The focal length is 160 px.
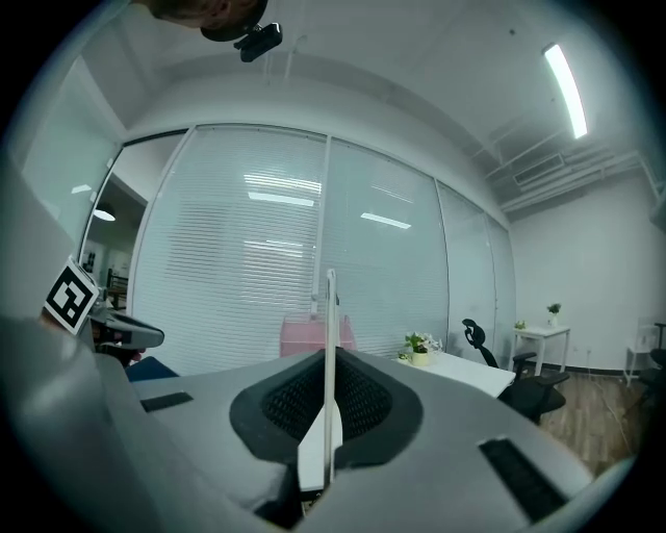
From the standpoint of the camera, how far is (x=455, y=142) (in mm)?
1778

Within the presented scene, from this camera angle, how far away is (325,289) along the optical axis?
839 mm

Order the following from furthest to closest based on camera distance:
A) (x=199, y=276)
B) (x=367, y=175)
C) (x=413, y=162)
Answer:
(x=413, y=162) → (x=367, y=175) → (x=199, y=276)

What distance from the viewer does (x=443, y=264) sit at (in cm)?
117.3

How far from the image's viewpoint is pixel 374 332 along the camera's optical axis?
0.891 meters

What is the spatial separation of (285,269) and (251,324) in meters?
0.332

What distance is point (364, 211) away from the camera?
1.002 m

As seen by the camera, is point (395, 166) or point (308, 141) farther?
point (395, 166)

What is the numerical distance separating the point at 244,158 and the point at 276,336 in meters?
1.095

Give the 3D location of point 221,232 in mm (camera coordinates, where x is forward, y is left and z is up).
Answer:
(728, 600, 177)

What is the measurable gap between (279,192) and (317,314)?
0.738 m

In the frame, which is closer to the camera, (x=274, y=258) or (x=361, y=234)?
(x=274, y=258)

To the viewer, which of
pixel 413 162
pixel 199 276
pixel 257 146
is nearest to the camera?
pixel 199 276

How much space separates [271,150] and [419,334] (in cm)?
153.2

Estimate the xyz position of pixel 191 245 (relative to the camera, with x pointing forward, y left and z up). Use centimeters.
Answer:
(66.8, 75.3, 11.0)

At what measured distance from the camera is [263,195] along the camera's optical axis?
2.713ft

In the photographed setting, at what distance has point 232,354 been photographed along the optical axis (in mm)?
650

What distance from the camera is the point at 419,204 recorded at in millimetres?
1194

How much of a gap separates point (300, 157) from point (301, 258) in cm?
70.5

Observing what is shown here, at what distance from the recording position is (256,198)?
2.664 ft

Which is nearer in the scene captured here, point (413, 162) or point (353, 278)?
point (353, 278)

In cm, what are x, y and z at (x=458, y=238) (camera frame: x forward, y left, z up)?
(131.1, -124.2, 26.7)

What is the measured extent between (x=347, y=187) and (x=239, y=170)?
70.2 cm
